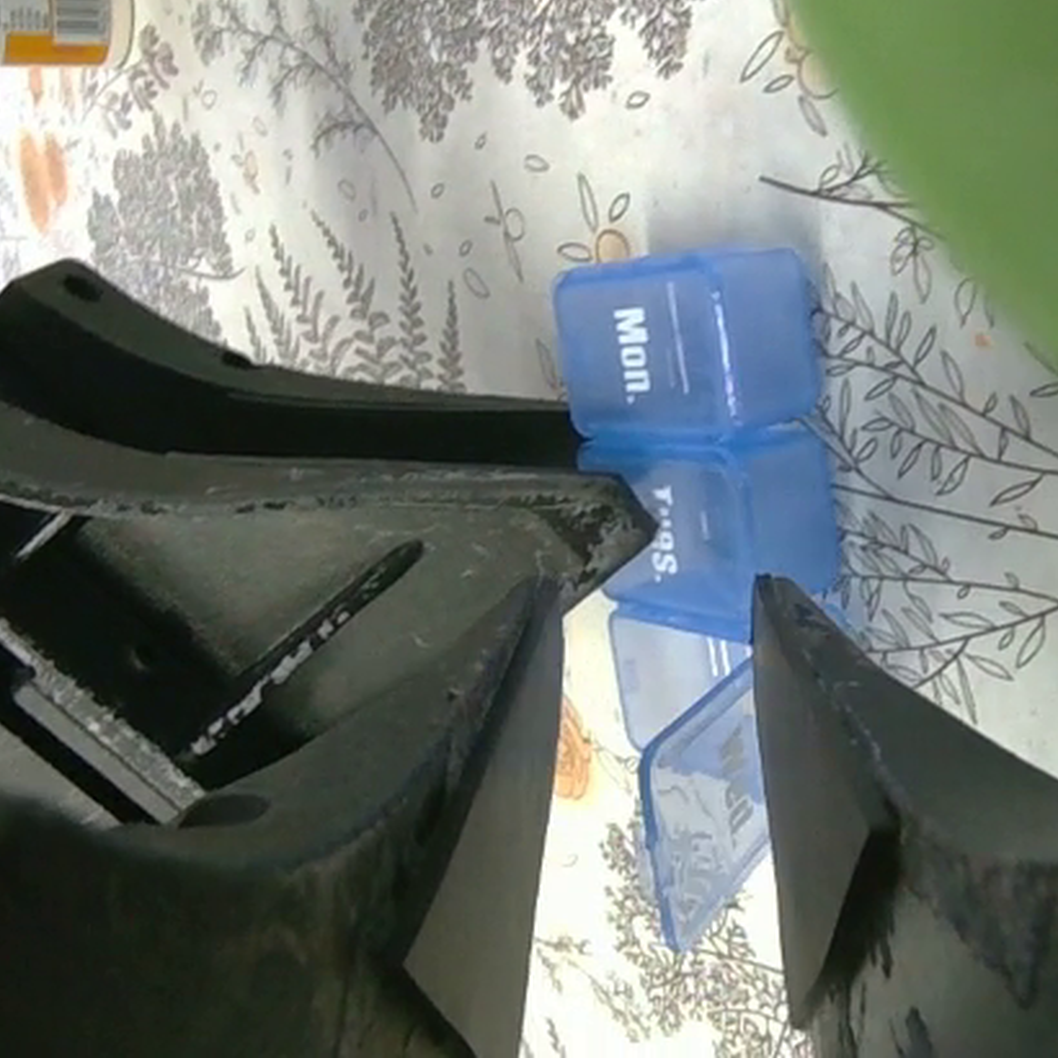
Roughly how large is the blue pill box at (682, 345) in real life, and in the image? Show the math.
True size: about 4.1 cm
Edge pixels: (560, 356), (812, 335)
Apparent size = sqrt((812 - 560)^2 + (356 - 335)^2) = 253 px
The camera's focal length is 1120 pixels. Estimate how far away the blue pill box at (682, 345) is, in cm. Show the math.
Depth = focal length * true size / apparent size = 1120 * 4.1 / 253 = 18.2 cm
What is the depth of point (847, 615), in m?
0.183
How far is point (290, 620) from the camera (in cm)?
17.9
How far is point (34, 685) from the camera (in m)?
0.167
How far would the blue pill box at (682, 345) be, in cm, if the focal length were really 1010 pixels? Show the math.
Depth = focal length * true size / apparent size = 1010 * 4.1 / 253 = 16.4 cm
